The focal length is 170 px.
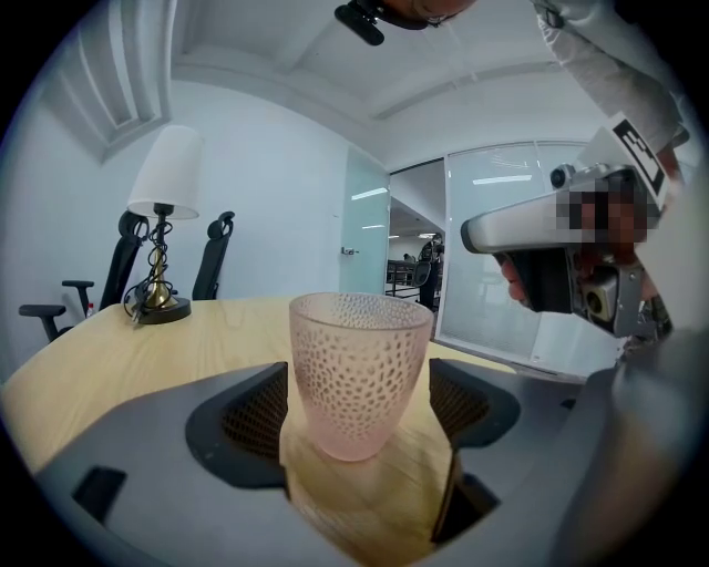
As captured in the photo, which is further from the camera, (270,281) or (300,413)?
(270,281)

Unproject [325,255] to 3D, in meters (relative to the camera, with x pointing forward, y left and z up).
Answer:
(1.773, 0.339, 0.279)

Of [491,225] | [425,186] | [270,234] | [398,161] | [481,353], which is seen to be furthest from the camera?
[425,186]

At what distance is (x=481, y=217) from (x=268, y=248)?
1555 millimetres

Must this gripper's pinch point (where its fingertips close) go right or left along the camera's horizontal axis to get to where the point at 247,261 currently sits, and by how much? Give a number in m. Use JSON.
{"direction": "left", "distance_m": 0.916}

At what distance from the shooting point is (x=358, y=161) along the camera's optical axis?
1929 millimetres

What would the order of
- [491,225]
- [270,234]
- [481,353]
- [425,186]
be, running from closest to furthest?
[491,225] < [270,234] < [481,353] < [425,186]

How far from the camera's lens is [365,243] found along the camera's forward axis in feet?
7.07

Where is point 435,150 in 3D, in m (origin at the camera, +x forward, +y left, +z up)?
(1.764, -1.057, 1.749)

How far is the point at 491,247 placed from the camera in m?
0.08

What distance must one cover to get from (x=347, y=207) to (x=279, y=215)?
0.83m

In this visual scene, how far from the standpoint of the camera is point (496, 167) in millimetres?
1297

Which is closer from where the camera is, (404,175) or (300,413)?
(300,413)

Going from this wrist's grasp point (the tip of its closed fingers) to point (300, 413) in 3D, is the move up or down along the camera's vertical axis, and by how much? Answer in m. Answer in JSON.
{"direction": "down", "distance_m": 0.053}

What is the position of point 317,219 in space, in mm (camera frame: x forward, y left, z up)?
(1661, 408, 641)

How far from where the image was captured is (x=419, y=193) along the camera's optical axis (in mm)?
2749

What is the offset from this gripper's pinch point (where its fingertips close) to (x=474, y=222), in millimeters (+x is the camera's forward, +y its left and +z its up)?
(-24, -64, 89)

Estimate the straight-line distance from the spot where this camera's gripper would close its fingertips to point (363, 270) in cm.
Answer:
208.5

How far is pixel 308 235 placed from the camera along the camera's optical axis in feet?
5.29

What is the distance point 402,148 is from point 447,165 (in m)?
0.80

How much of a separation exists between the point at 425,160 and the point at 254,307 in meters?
2.56

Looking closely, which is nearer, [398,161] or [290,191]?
[290,191]

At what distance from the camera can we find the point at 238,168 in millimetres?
1070

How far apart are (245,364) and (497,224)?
0.25m

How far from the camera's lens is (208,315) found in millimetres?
275

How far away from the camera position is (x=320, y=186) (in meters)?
1.63

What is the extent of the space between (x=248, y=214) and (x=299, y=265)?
654mm
